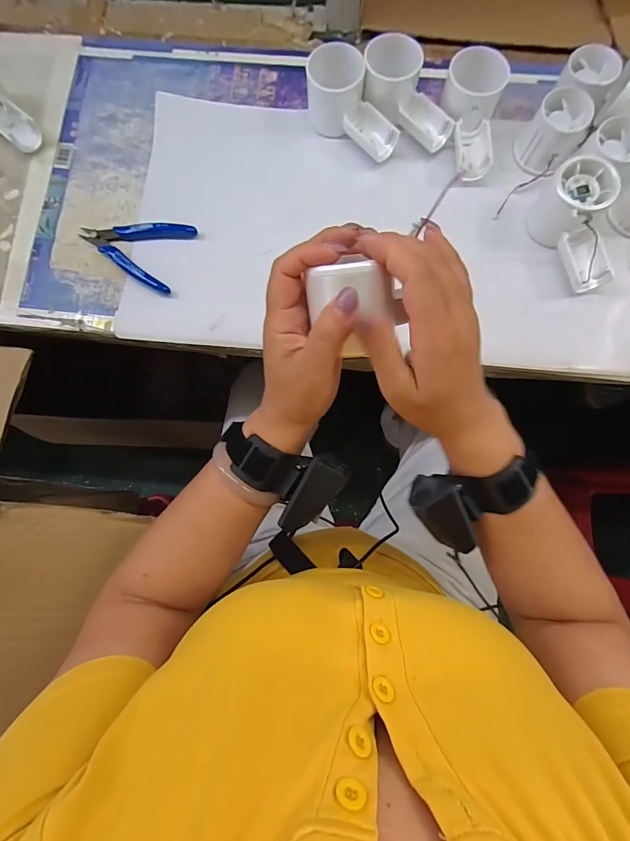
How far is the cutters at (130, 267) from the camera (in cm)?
39.8
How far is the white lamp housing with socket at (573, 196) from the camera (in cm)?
36.7
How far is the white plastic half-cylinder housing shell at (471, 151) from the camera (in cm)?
40.0
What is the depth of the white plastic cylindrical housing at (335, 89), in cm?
40.0
